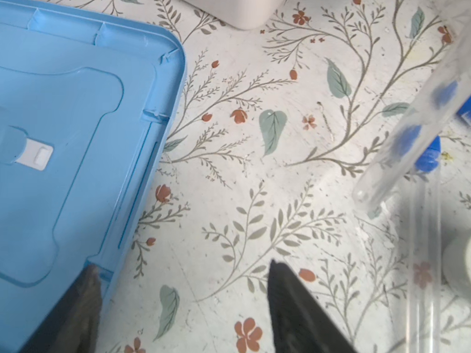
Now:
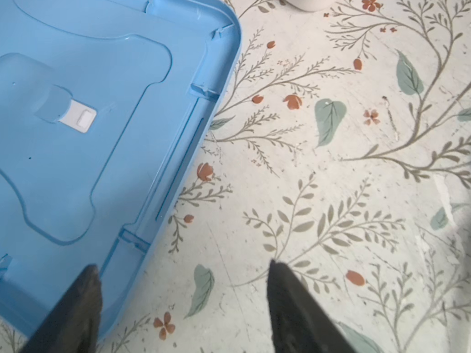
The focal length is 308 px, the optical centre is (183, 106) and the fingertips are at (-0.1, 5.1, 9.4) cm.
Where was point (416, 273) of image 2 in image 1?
[359, 262]
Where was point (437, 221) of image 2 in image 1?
[373, 210]
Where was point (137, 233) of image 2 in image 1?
[102, 263]
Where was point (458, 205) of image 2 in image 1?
[389, 193]
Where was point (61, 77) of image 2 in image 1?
[15, 117]
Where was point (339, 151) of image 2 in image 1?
[284, 157]
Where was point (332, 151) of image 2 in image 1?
[277, 158]
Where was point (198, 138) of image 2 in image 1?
[153, 161]
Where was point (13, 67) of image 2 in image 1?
out of view
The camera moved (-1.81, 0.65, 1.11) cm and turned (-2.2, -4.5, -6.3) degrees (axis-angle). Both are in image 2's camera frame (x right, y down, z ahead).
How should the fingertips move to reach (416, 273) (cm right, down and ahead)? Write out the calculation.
In image 1: (359, 262)
Lens distortion: small
With the camera's turn undone = (359, 262) rotated by (2.2, 4.5, 6.3) degrees = (370, 274)
Disparity in x = 370 − 416 = -46 px
Pixels from centre = 370 − 183 = 187 px
Depth = (focal length × move right − pixels from centre × move ahead) / disparity = (308 × (-1.81) − 187 × 1.11) / (-46) = (-557.48 − 207.57) / (-46) = -765.05 / (-46) = 16.6 cm
Right of the camera ≈ 12.6 cm
Down from the camera ≈ 8.5 cm
Offset = (right, down, depth) − fingertips = (12.6, 8.5, 16.6) − (-0.1, 5.1, 9.4) = (12.7, 3.4, 7.2) cm
Between the fingers? no
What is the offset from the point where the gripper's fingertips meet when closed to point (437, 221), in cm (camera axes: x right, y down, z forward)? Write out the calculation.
In image 1: (373, 210)
Lens distortion: small
With the camera's turn undone = (373, 210) rotated by (2.2, 4.5, 6.3) degrees = (392, 224)
Disparity in x = 392 − 437 = -45 px
Pixels from centre = 392 − 183 = 209 px
Depth = (focal length × move right − pixels from centre × move ahead) / disparity = (308 × (-1.81) − 209 × 1.11) / (-45) = (-557.48 − 231.99) / (-45) = -789.47 / (-45) = 17.5 cm
Right of the camera ≈ 14.5 cm
Down from the camera ≈ 6.1 cm
Offset = (right, down, depth) − fingertips = (14.5, 6.1, 17.5) − (-0.1, 5.1, 9.4) = (14.6, 1.0, 8.1) cm
Between the fingers? no
